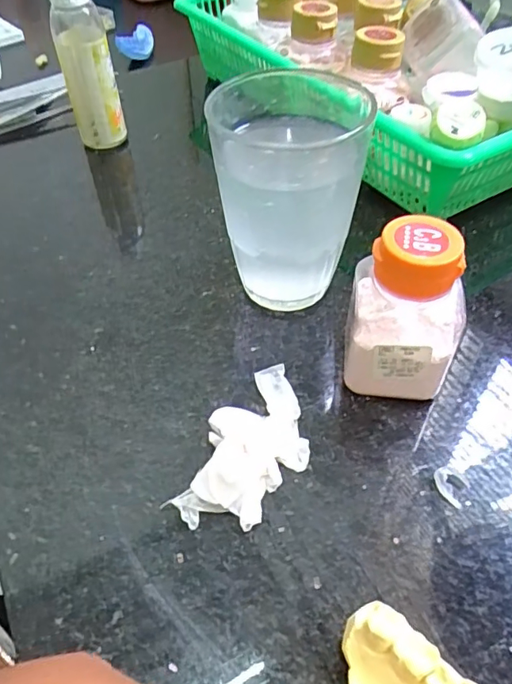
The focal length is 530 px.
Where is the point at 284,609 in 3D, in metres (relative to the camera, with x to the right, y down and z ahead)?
(0.010, 0.089, 0.175)

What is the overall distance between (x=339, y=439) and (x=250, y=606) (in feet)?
0.237

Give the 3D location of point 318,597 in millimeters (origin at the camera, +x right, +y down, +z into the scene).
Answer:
(21, 86, 178)

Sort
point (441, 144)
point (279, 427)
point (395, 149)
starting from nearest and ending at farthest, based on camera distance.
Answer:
point (279, 427) < point (441, 144) < point (395, 149)

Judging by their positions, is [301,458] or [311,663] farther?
[301,458]

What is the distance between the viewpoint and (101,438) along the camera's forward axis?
0.720 ft

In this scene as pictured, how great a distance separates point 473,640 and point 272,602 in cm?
6.5

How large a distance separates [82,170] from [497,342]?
11.29 inches

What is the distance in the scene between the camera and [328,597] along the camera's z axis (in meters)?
0.178

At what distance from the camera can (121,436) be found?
22.0cm

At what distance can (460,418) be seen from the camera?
22.1 cm

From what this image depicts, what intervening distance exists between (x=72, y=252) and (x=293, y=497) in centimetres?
19.2

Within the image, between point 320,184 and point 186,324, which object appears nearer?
point 320,184

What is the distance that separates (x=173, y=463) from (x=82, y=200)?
0.666ft

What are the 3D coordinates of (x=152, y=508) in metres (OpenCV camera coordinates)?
(-0.039, 0.063, 0.199)

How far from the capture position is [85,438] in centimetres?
22.0

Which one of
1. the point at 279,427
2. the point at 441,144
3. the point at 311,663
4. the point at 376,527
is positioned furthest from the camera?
the point at 441,144

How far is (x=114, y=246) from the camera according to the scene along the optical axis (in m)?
0.300

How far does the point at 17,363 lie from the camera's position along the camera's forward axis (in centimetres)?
25.0

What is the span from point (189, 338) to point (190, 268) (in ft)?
0.164

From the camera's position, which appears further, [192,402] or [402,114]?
[402,114]

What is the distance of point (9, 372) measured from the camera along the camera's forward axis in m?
0.245

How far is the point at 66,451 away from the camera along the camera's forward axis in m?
0.216
